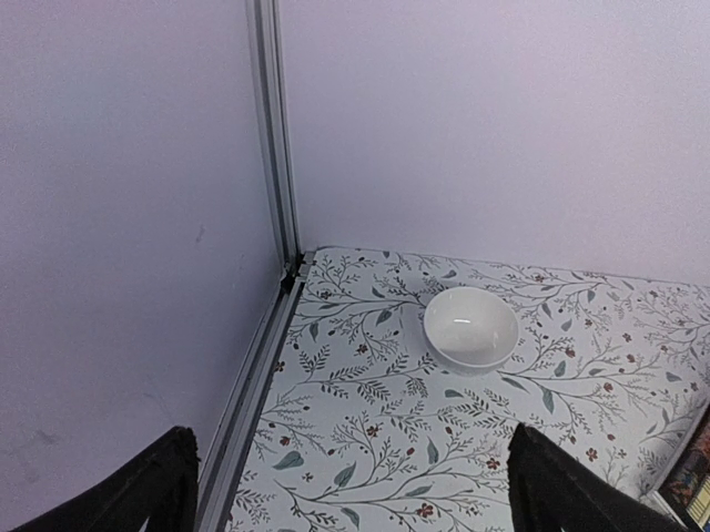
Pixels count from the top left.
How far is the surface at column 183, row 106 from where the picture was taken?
12.0 inches
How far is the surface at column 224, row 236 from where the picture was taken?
16.6 inches
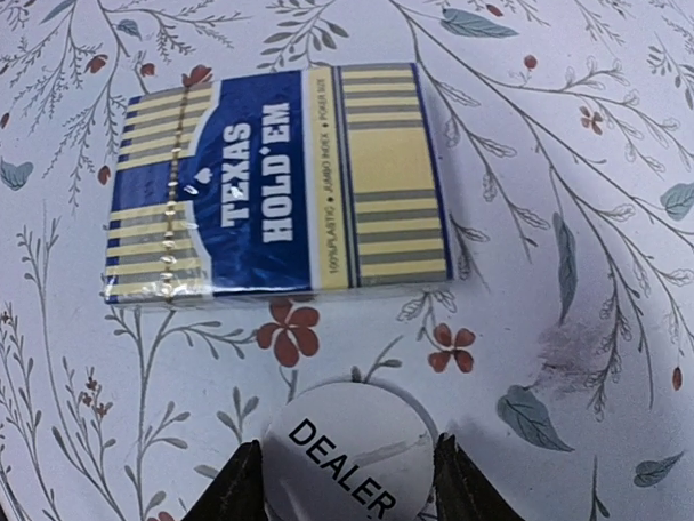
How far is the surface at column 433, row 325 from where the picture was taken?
4.2 inches
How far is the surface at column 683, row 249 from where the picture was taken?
4.4 inches
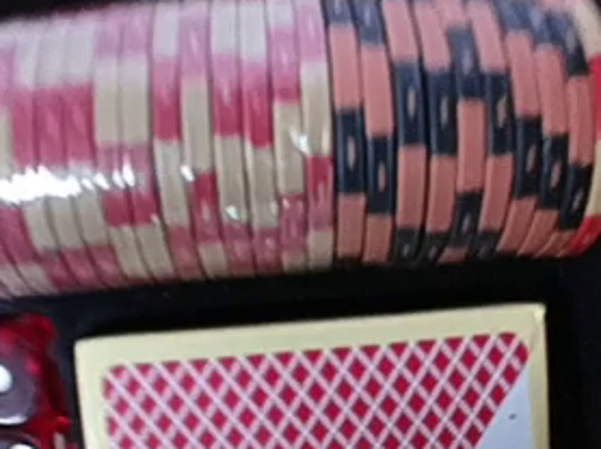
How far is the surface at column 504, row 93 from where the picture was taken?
3.2 inches
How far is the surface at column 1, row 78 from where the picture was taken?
3.3 inches
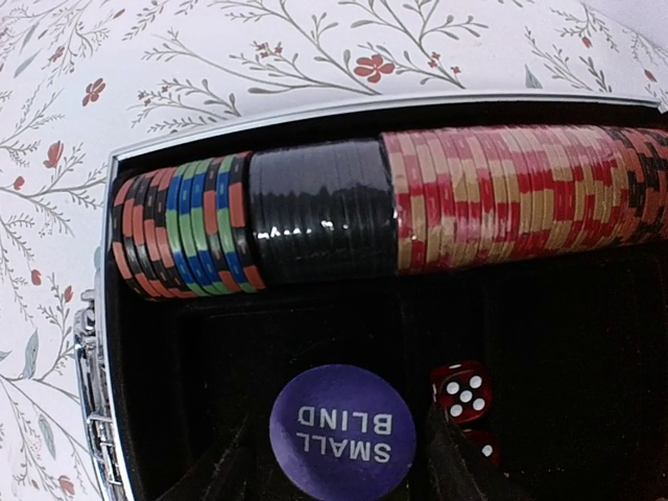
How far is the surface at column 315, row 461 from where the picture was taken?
3.5 inches
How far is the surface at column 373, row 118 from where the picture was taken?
3.8 inches
